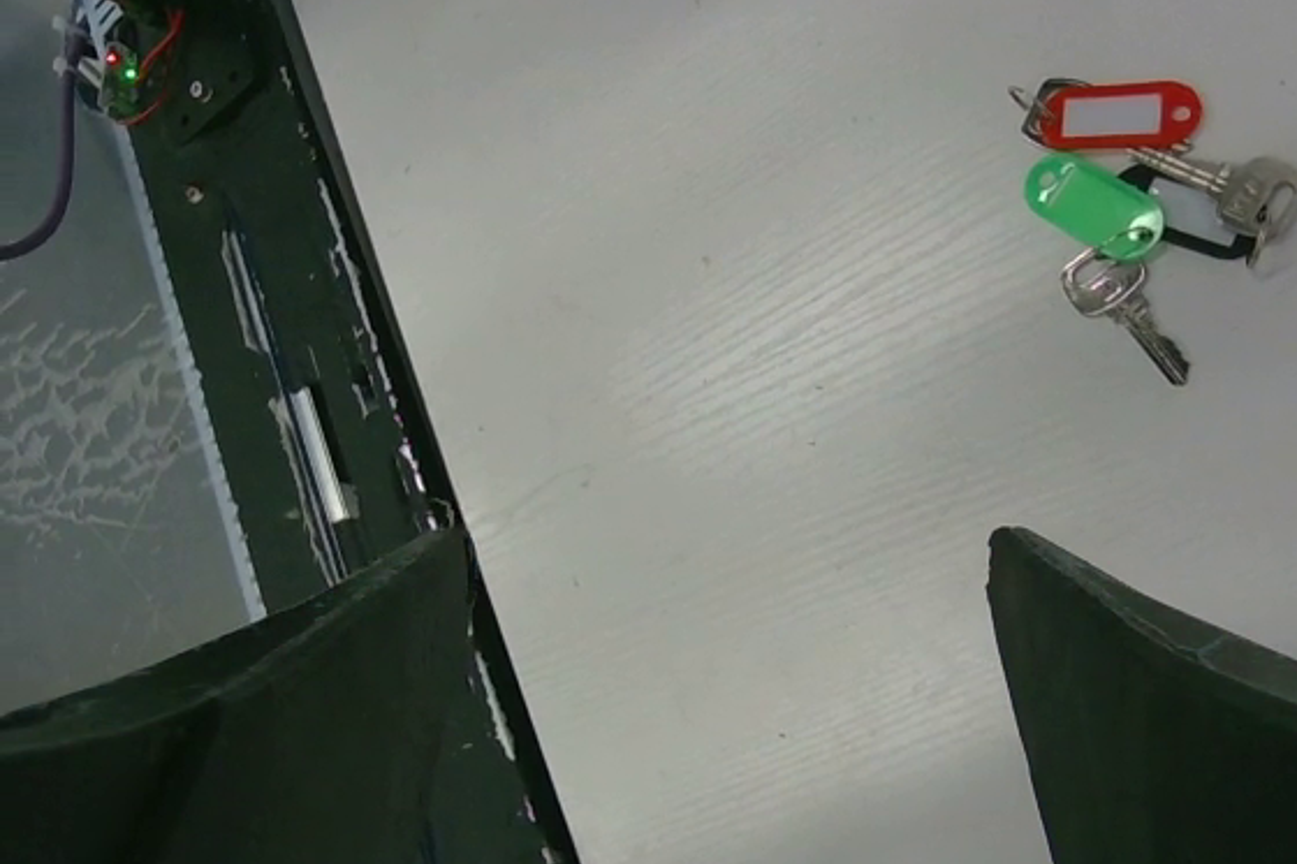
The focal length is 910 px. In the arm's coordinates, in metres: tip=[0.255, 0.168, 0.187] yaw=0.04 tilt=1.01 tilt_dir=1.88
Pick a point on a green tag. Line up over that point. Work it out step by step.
Green tag: pixel (1082, 198)
Going straight down, the gripper lands at: (936, 523)
Offset right in the picture ≈ 0.051 m
Offset up in the picture ≈ 0.107 m
Picture right, in the arm's axes = (cos(yaw), sin(yaw)) = (cos(0.04), sin(0.04)) = (0.999, 0.040)
Picture up, in the arm's axes = (-sin(yaw), cos(yaw)) = (-0.040, 0.999)
Move = offset right × picture right + offset up × picture up = 0.051 × (0.999, 0.040) + 0.107 × (-0.040, 0.999) = (0.047, 0.109) m
Target = tip + move = (0.255, 0.168) + (0.047, 0.109) = (0.302, 0.277) m
Length of the move = √(0.047² + 0.109²) = 0.119 m
Lined up to begin with (within 0.02 m)? 0.119 ≥ 0.02, so no
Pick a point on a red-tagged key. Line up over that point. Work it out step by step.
Red-tagged key: pixel (1145, 114)
Going straight down, the gripper lands at: (936, 523)
Offset right in the picture ≈ 0.071 m
Offset up in the picture ≈ 0.132 m
Picture right, in the arm's axes = (cos(yaw), sin(yaw)) = (cos(0.04), sin(0.04)) = (0.999, 0.040)
Picture up, in the arm's axes = (-sin(yaw), cos(yaw)) = (-0.040, 0.999)
Move = offset right × picture right + offset up × picture up = 0.071 × (0.999, 0.040) + 0.132 × (-0.040, 0.999) = (0.066, 0.135) m
Target = tip + move = (0.255, 0.168) + (0.066, 0.135) = (0.321, 0.303) m
Length of the move = √(0.066² + 0.135²) = 0.150 m
Lined up to begin with (within 0.02 m)? 0.150 ≥ 0.02, so no
